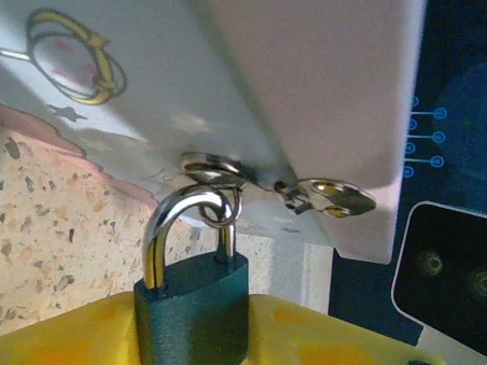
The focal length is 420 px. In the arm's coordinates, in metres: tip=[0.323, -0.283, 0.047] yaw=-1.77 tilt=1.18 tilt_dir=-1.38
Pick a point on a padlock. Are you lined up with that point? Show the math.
Padlock: pixel (190, 328)
Spot straight below the gripper: (194, 314)
Error right in the picture ≈ -0.011 m
Error up in the picture ≈ 0.003 m
Picture right, in the arm's axes = (cos(yaw), sin(yaw)) = (cos(-1.77), sin(-1.77)) = (-0.198, -0.980)
Picture up, in the arm's axes = (-sin(yaw), cos(yaw)) = (0.980, -0.198)
Move = error right × picture right + error up × picture up = -0.011 × (-0.198, -0.980) + 0.003 × (0.980, -0.198) = (0.005, 0.010) m
Goal = tip + move = (0.323, -0.283) + (0.005, 0.010) = (0.328, -0.273) m
Length of the move = √(0.005² + 0.010²) = 0.011 m
Lined up (within 0.02 m)? 0.011 < 0.02, so yes
